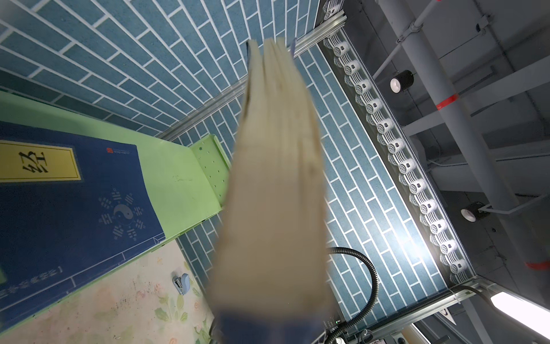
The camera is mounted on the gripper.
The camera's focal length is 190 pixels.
From where this photo was taken, how far away is the small pale stapler located at column 182, row 283? About 25.0 inches.
Which is at less depth: point column 68, row 295 or point column 123, row 119? Point column 68, row 295.
What is the depth value of point column 417, row 163? About 27.4 inches.
Roughly how much farther back than point column 401, row 149 is point column 415, row 43? About 43.3 inches.
Does the camera see point column 155, row 141 at a greater distance than point column 259, row 330? Reply YES or NO. YES.
